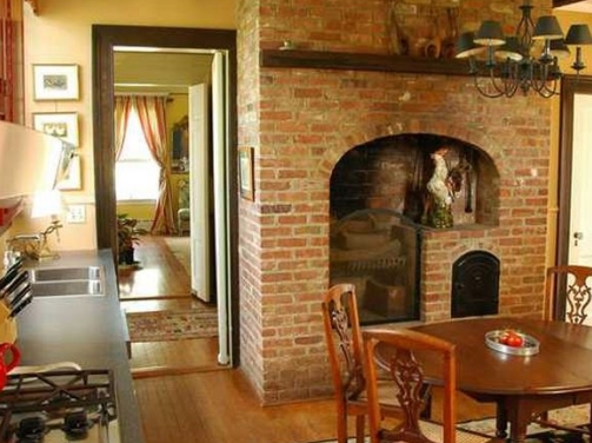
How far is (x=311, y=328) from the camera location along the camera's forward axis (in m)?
3.72

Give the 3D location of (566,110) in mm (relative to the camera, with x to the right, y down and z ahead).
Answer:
(2028, -834, 4558)

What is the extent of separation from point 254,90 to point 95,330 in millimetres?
1843

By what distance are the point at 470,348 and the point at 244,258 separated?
177cm

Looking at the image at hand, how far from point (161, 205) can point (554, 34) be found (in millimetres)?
8831

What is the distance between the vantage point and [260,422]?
3444 mm

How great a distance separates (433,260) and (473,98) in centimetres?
108

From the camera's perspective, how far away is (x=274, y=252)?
3585 mm

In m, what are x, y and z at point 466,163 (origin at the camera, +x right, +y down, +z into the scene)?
(1.18, -0.40, 4.22)

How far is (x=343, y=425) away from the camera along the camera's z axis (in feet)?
9.13

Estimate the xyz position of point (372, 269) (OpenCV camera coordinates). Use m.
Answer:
(0.51, 0.31, 4.04)

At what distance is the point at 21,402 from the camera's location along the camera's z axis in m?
1.47

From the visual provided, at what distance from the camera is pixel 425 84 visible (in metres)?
3.80

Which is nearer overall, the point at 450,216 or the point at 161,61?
the point at 450,216

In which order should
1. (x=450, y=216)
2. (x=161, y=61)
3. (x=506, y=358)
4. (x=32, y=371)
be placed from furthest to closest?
(x=161, y=61) > (x=450, y=216) > (x=506, y=358) > (x=32, y=371)

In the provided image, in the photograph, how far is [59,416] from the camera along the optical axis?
4.67 feet

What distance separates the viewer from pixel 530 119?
4.07 metres

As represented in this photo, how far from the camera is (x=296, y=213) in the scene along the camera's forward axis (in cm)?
361

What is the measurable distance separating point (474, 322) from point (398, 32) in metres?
1.83

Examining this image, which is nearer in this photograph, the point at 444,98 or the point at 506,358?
the point at 506,358

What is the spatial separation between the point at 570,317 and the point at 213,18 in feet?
9.23

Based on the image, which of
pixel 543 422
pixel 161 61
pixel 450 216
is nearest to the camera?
pixel 543 422

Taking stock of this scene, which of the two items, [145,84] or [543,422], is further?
[145,84]
